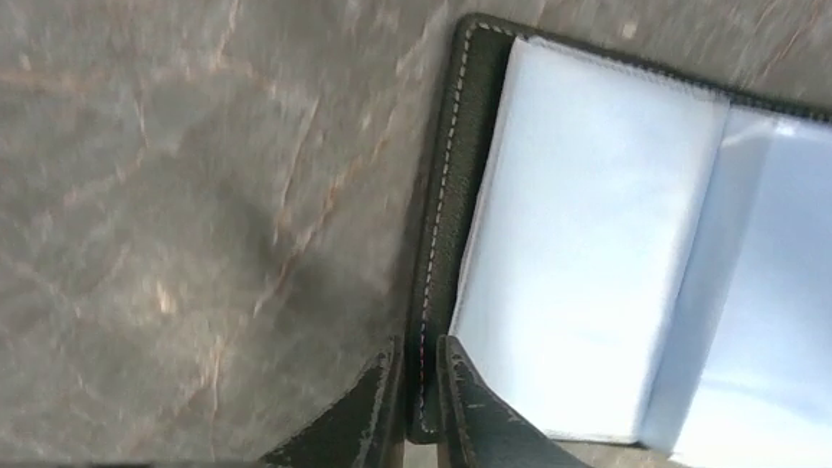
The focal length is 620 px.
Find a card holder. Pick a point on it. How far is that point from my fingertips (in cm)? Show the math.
Where the fingertips would meet: at (419, 352), depth ≈ 14.9 cm
Card holder: at (670, 193), depth ≈ 16.7 cm
Forward = object depth - fingertip depth = 16.7 - 14.9 = 1.8 cm
Right of the fingertips ≈ 6.7 cm
Down from the fingertips ≈ -4.0 cm
Total distance = √(forward² + right² + down²) = √(1.8² + 6.7² + (-4.0)²) = 8.0 cm
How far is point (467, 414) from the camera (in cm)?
9.6
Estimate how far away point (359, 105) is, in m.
0.150
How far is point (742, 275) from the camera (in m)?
0.168
